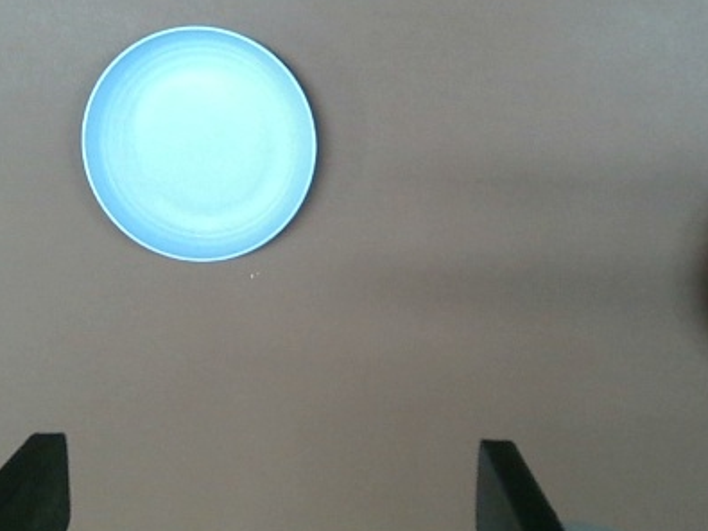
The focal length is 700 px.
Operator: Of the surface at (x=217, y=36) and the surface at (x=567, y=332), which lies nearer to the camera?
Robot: surface at (x=217, y=36)
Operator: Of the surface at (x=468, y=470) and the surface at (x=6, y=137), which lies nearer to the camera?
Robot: surface at (x=6, y=137)
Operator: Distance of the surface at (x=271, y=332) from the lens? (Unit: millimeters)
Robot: 646
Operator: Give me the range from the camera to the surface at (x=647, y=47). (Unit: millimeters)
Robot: 590
